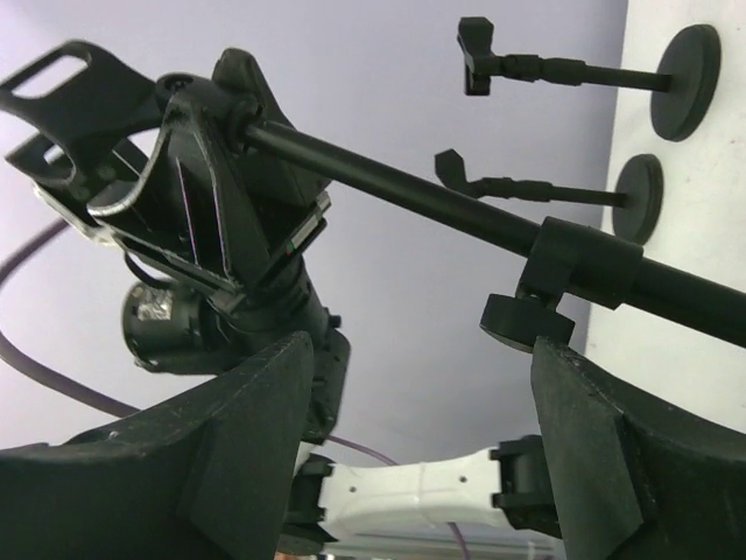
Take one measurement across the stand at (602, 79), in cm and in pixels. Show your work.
Physical size ≈ 23.1 cm
Endpoints: (465, 75), (715, 83)
Apparent size = sqrt((715 - 465)^2 + (83 - 75)^2) = 250 px
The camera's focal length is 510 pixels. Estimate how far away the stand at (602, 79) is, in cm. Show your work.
Distance = focal length * physical size / apparent size = 510 * 23.1 / 250 = 47.1 cm
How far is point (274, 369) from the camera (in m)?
0.11
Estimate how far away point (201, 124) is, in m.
0.18
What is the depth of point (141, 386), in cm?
80.9
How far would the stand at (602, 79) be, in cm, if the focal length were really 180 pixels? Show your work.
Distance = focal length * physical size / apparent size = 180 * 23.1 / 250 = 16.6 cm
